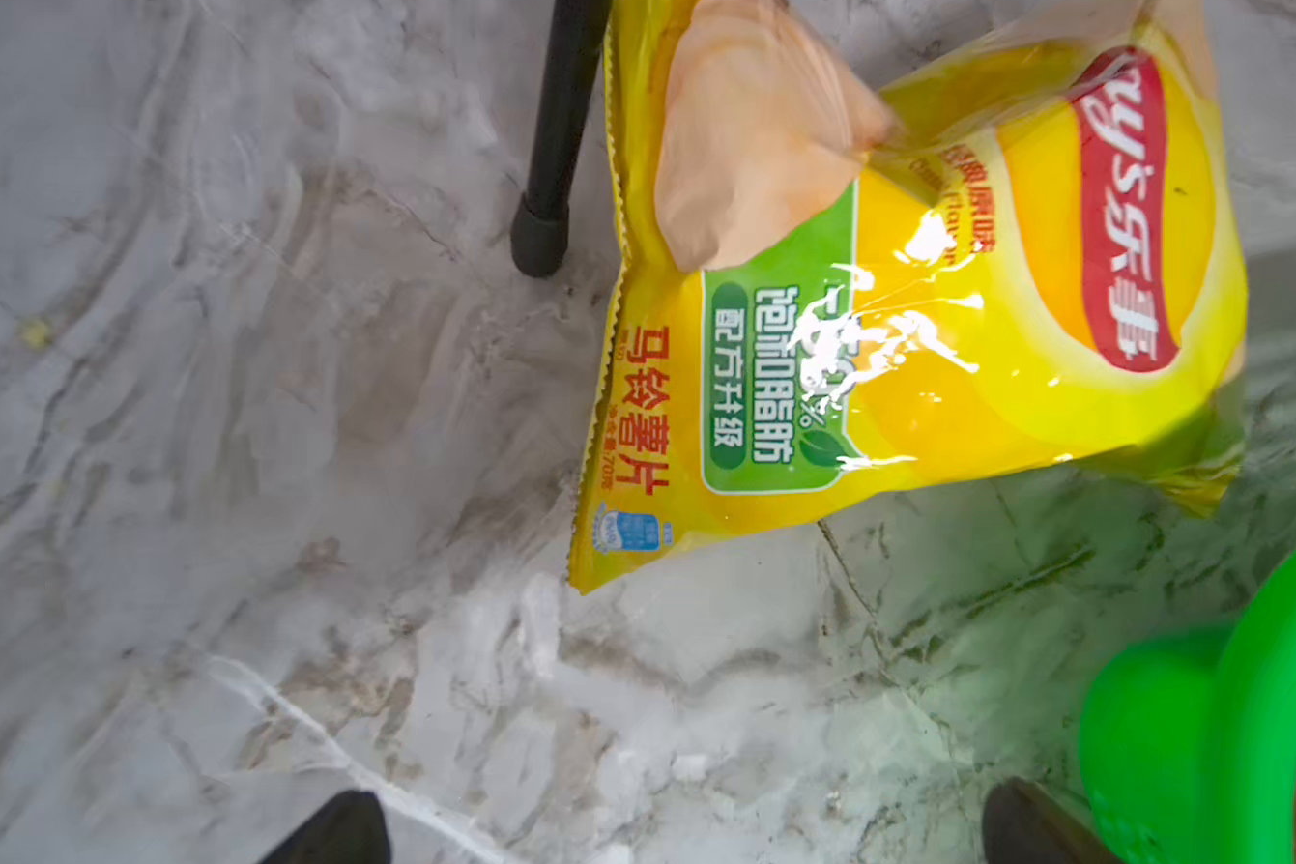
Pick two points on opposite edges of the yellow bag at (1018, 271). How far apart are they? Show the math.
True size ≈ 16.3 cm
Endpoints: (621, 244), (1245, 288)
Apparent size = √((1245 − 621)² + (288 − 244)²) = 626 px
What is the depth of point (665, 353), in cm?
14.6
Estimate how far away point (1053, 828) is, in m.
0.080
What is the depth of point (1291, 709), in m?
0.121
